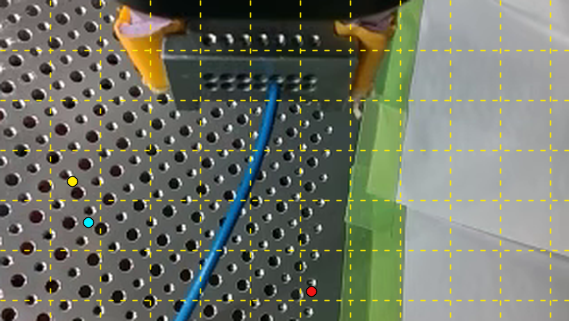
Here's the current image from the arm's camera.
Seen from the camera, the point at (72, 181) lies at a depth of 35.1 cm.
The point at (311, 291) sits 38.7 cm from the camera.
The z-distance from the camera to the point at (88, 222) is 34.8 cm.
